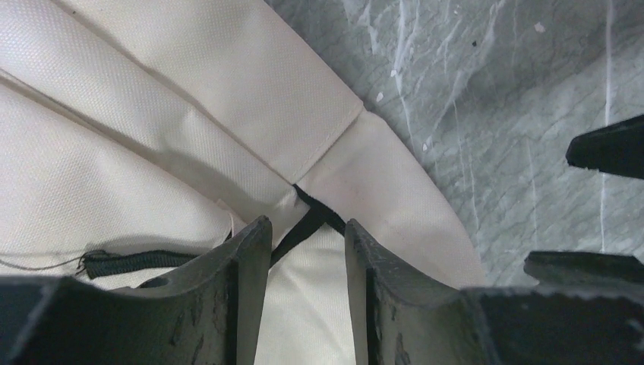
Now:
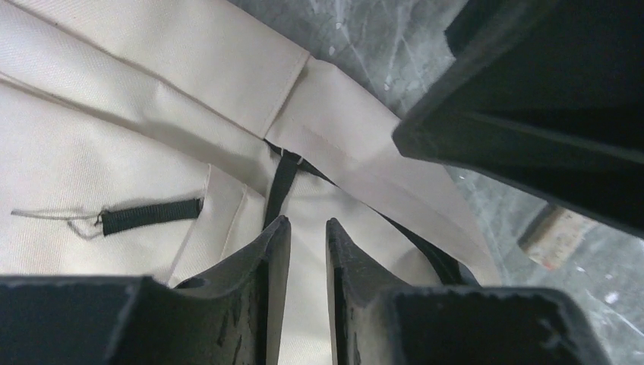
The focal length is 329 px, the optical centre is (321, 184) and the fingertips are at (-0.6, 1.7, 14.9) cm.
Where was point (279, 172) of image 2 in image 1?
[302, 223]
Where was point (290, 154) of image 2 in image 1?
[319, 205]
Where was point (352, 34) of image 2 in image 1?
[405, 86]
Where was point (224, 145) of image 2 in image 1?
[248, 186]
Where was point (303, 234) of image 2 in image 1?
[309, 292]
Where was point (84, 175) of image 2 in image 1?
[76, 205]
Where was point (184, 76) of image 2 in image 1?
[222, 103]
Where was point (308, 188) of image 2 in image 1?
[326, 244]
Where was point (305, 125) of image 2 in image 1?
[342, 176]
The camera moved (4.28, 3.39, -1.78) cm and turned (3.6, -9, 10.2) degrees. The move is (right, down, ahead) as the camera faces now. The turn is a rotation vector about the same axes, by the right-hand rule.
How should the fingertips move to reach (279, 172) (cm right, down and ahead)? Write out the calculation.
Same point in image 1: (302, 223)
Lens distortion: small
Without the rotation = (302, 223) rotated by (-3.6, 9, -10.2) degrees = (363, 242)
Parallax in x = 363 - 279 = 84 px
Pixels from centre = 363 - 321 = 42 px
Depth = (focal length · move right - pixels from centre · move ahead) / parallax = (329 · 4.28 - 42 · (-1.78)) / 84 = (1408.12 - (-74.76)) / 84 = 1482.88 / 84 = 17.7 cm
Right of the camera = (x - centre x) · depth / focal length = (279 - 321) · 17.7 / 329 = -2.3 cm
Down from the camera = (y - centre y) · depth / focal length = (172 - 184) · 17.7 / 329 = -0.6 cm
Offset = (right, down, depth) - fingertips = (-2.3, -0.6, 17.7) - (-0.6, 1.7, 14.9) = (-1.7, -2.3, 2.8) cm
Between the fingers? no
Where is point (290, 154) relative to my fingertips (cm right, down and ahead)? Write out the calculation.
Same point in image 1: (319, 205)
Lens distortion: small
Without the rotation = (319, 205) rotated by (-3.6, 9, -10.2) degrees = (377, 222)
Parallax in x = 377 - 290 = 87 px
Pixels from centre = 377 - 321 = 56 px
Depth = (focal length · move right - pixels from centre · move ahead) / parallax = (329 · 4.28 - 56 · (-1.78)) / 87 = (1408.12 - (-99.68)) / 87 = 1507.8 / 87 = 17.3 cm
Right of the camera = (x - centre x) · depth / focal length = (290 - 321) · 17.3 / 329 = -1.6 cm
Down from the camera = (y - centre y) · depth / focal length = (154 - 184) · 17.3 / 329 = -1.6 cm
Offset = (right, down, depth) - fingertips = (-1.6, -1.6, 17.3) - (-0.6, 1.7, 14.9) = (-1.0, -3.3, 2.4) cm
Between the fingers? no
